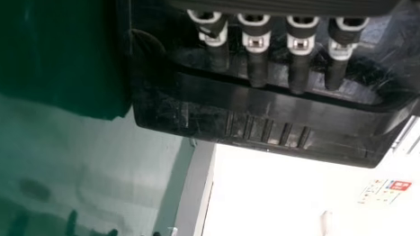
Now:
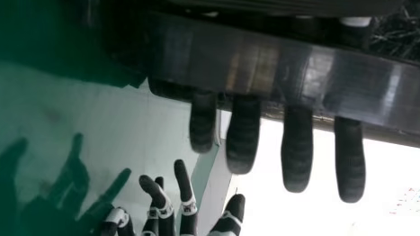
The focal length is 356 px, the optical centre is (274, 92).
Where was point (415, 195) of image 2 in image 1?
[382, 187]
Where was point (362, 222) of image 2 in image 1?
[333, 211]
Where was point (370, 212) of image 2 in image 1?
[339, 202]
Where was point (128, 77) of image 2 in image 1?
[124, 108]
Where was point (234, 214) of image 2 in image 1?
moved
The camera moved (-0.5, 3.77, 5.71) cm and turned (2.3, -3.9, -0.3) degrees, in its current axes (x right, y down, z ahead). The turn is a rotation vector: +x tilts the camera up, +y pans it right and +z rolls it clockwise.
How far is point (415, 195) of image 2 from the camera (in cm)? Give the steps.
In image 1: (382, 187)
Lens distortion: too large to triangulate
Estimated depth ≈ 87.1 cm
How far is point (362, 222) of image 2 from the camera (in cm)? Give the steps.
In image 1: (333, 211)
Lens distortion: too large to triangulate
Estimated depth ≈ 96.3 cm
